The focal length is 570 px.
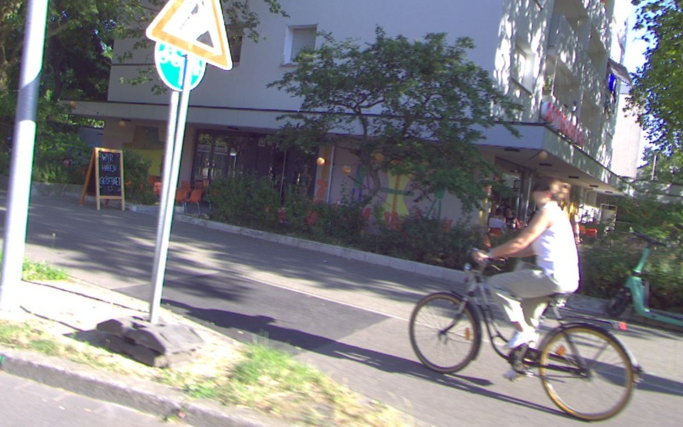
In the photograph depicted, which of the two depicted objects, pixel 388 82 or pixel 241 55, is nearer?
pixel 388 82

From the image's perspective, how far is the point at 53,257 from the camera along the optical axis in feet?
24.4

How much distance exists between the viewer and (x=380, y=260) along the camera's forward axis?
9981mm

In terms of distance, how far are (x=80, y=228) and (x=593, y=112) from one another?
2565cm

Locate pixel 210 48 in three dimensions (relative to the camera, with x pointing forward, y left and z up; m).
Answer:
(4.37, 1.03, 1.24)

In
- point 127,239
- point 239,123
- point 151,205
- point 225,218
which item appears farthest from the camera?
point 239,123

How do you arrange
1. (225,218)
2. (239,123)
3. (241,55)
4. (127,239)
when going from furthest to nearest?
(241,55) → (239,123) → (225,218) → (127,239)

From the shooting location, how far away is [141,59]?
2261cm

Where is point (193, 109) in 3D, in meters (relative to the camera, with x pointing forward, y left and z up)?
(18.32, 4.84, 3.28)

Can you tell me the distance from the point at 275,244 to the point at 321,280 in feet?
10.3

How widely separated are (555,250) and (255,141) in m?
16.2

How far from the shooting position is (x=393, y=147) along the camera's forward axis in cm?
1101

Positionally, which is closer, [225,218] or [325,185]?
[225,218]

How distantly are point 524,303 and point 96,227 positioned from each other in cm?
857

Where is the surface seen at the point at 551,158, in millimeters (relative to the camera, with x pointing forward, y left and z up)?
(14852, -5495, 1395)

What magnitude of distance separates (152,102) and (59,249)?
15.3 meters

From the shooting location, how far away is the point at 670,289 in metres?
7.84

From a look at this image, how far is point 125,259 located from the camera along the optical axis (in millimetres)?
7921

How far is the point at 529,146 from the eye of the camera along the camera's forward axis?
12.8m

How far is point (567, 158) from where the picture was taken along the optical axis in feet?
49.4

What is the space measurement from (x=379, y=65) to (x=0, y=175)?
11.2 meters

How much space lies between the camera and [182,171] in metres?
21.2

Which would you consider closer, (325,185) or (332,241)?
(332,241)
